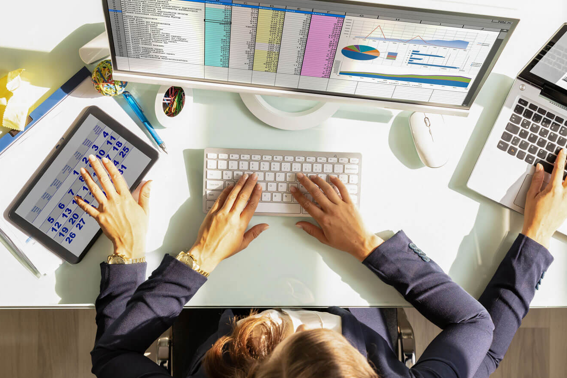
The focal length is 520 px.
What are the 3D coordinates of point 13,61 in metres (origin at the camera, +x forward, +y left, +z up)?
(1.09, 0.54, 0.25)

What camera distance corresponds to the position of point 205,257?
1.03 m

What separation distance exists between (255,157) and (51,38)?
0.48m

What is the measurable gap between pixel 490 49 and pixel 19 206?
0.91 m

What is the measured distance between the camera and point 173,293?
1.01 m

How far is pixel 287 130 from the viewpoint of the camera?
1.10 m

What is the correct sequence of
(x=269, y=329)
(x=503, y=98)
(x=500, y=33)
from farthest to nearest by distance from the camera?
(x=503, y=98)
(x=269, y=329)
(x=500, y=33)

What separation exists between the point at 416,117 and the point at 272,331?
52 cm

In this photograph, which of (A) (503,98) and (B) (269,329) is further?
(A) (503,98)

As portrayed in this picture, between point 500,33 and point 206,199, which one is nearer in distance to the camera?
point 500,33

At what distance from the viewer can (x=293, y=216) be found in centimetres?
109

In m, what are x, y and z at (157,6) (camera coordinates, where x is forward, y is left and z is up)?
(0.79, 0.18, 0.27)

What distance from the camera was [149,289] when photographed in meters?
1.02

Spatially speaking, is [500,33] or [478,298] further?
[478,298]

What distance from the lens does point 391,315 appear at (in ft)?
4.04

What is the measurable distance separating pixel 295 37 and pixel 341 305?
0.55 m

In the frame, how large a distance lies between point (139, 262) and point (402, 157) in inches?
23.0

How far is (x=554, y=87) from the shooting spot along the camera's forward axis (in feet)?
3.50

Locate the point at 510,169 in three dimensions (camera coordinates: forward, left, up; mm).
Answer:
(1088, -488, 43)

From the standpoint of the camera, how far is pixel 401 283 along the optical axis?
1.03 metres

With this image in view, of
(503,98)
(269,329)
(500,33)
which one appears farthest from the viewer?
(503,98)

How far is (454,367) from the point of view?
0.98 metres

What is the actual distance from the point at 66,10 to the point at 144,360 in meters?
0.72
